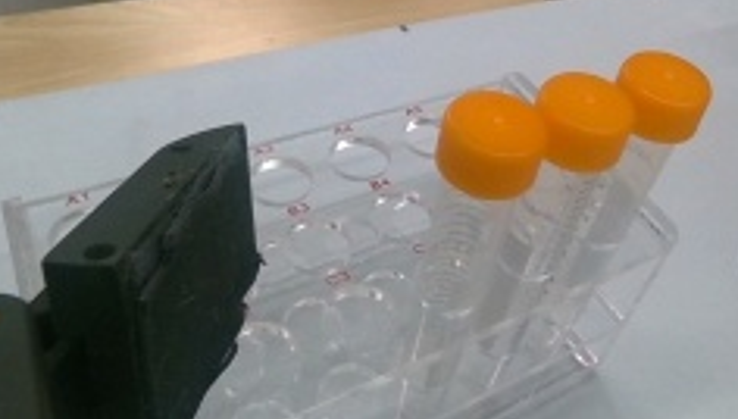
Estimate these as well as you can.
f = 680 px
**Nearer to camera: point (270, 401), or point (301, 51)?**
Point (270, 401)

**What distance separates point (161, 89) from the camera? Use mm. Roughly is fine.**
316 mm

**distance from camera to point (351, 198)? Use mm. Roughly is fine.**
183 mm

